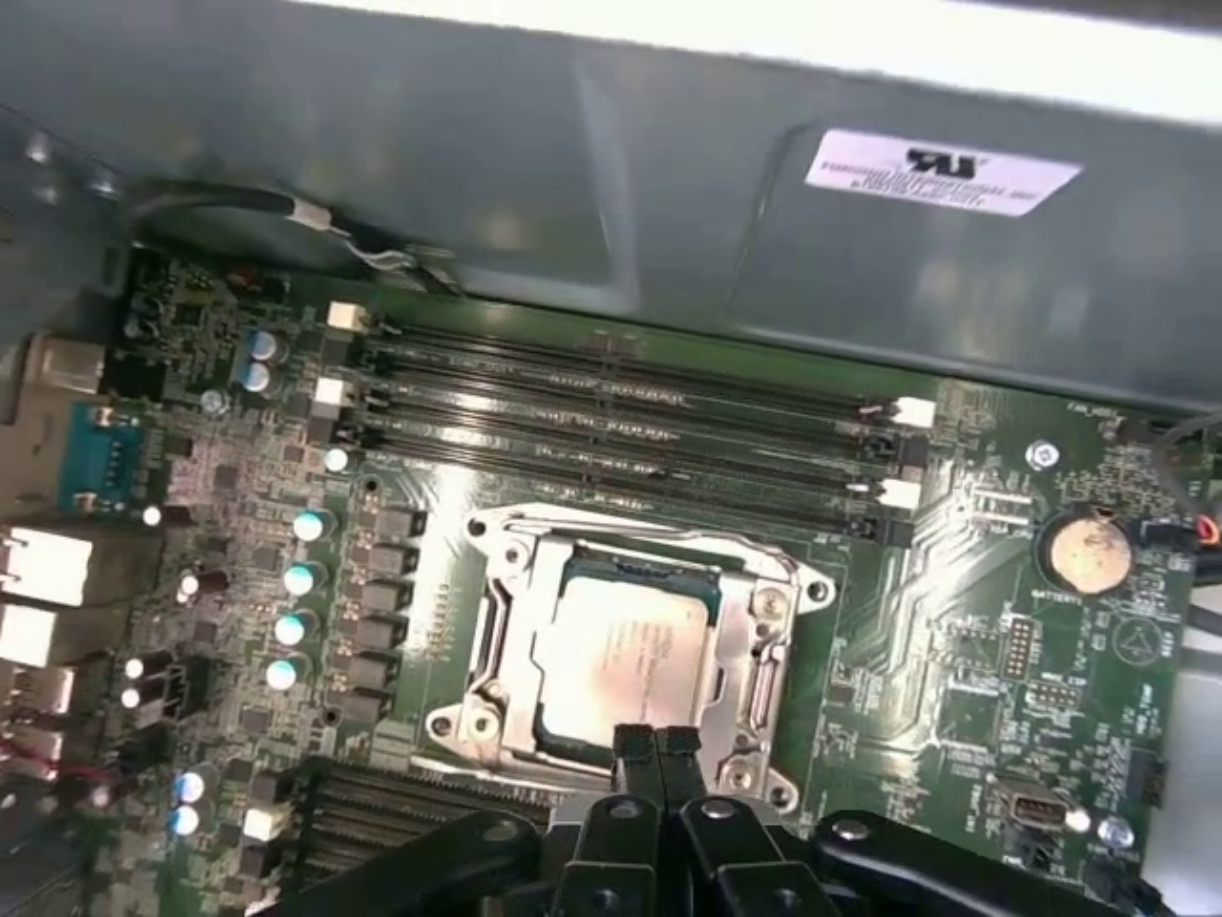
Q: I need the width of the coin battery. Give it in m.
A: roughly 0.023 m
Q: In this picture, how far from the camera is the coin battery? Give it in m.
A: roughly 0.194 m
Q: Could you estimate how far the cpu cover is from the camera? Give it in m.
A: roughly 0.204 m
